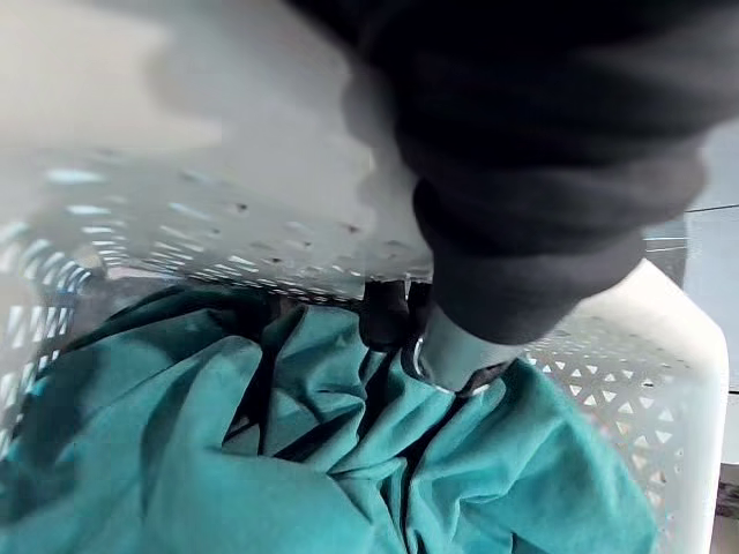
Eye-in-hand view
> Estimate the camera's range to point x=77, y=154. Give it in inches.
2.5 in
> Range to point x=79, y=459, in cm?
11.8 cm
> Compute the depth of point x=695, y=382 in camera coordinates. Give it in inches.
6.5 in
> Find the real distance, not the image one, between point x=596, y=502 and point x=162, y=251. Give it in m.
0.212 m
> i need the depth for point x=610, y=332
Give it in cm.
13.9 cm
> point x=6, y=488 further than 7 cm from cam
yes
